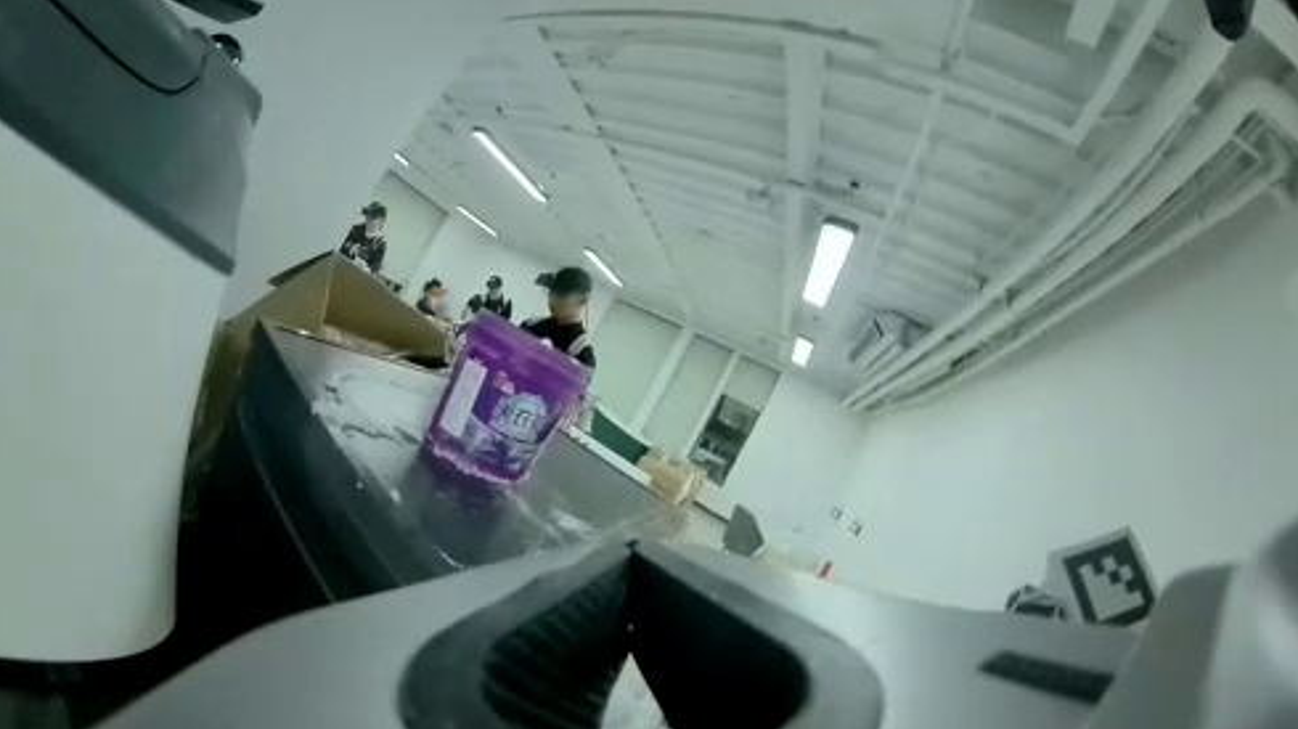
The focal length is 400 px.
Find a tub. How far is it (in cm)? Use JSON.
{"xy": [501, 406], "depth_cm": 41.6}
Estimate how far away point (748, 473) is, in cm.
434.4
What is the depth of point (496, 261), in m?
4.787
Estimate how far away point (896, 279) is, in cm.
255.2
